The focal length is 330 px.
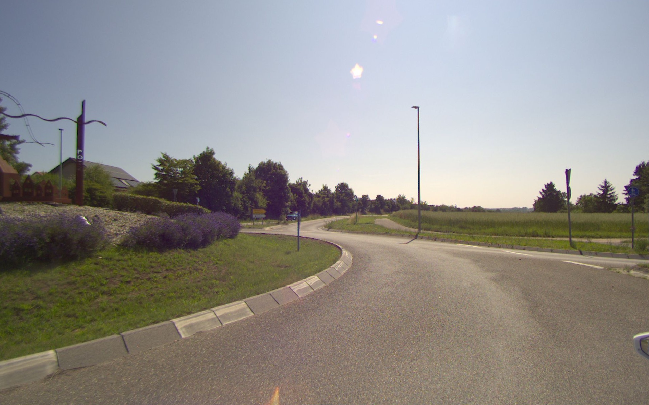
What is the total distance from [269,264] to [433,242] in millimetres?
9474

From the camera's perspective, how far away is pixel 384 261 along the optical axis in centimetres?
895

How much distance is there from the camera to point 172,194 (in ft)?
125

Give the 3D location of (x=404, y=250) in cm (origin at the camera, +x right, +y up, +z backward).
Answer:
(279, -158, -1194)

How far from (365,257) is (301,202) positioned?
67182mm

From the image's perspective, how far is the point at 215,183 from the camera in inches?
1631

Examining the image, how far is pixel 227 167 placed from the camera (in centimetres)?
4279

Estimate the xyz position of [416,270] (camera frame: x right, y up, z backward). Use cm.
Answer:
(206, -145, -766)

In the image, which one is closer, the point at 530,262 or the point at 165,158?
the point at 530,262

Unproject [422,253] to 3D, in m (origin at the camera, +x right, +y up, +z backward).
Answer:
(3.23, -1.58, -11.27)

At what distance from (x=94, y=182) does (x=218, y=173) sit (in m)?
12.8

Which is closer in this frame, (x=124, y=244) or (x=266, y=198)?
(x=124, y=244)

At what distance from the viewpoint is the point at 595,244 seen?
17009 mm

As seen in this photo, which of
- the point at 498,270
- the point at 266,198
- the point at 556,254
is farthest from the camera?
the point at 266,198

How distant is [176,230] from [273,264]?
2.61 metres

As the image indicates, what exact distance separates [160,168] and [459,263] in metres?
37.2

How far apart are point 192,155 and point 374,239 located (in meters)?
33.3

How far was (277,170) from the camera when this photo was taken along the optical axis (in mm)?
60483

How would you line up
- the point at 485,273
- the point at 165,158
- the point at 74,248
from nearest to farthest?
the point at 74,248 < the point at 485,273 < the point at 165,158

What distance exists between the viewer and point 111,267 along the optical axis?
6051 mm

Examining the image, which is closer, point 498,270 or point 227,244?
point 498,270

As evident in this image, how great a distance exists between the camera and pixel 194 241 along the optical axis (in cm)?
821

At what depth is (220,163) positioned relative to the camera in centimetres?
4327
